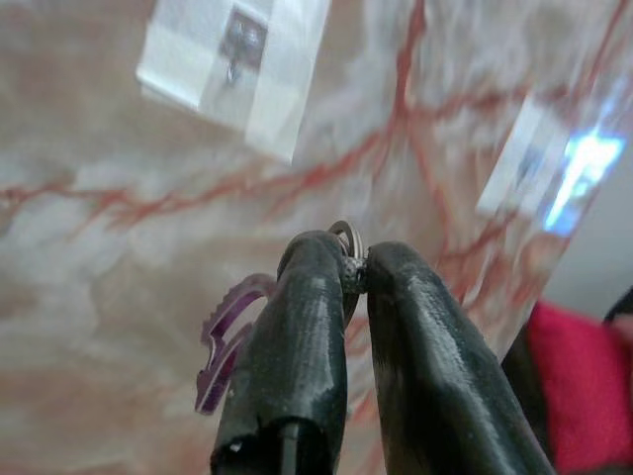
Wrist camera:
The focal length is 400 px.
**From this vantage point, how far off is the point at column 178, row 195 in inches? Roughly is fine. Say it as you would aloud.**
nine inches

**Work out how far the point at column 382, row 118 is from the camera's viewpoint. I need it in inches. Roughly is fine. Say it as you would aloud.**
eleven inches

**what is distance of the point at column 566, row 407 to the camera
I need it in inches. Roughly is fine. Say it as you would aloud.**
thirty-one inches

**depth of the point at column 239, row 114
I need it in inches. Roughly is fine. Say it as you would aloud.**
nine inches

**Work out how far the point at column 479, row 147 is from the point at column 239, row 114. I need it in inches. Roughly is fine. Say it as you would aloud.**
nine inches

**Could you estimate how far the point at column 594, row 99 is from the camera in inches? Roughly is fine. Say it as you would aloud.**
sixteen inches

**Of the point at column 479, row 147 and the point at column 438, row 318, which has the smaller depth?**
the point at column 438, row 318

